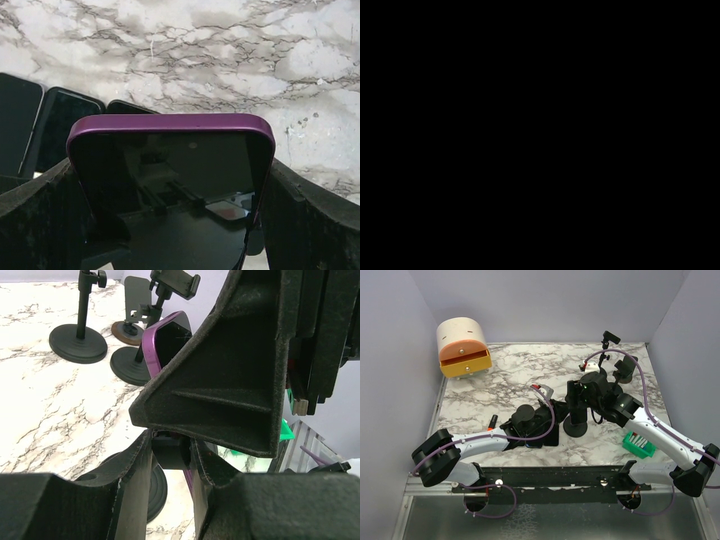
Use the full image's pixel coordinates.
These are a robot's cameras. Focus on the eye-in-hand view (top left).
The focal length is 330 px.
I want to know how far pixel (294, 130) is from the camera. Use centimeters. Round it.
36 centimeters.
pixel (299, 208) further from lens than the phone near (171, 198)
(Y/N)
N.
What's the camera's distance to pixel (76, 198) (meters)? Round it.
0.12 meters.
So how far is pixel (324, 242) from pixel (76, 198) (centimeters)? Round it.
9 centimeters.
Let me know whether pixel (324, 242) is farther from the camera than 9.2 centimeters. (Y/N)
N.
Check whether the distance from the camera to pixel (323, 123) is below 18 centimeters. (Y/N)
N.
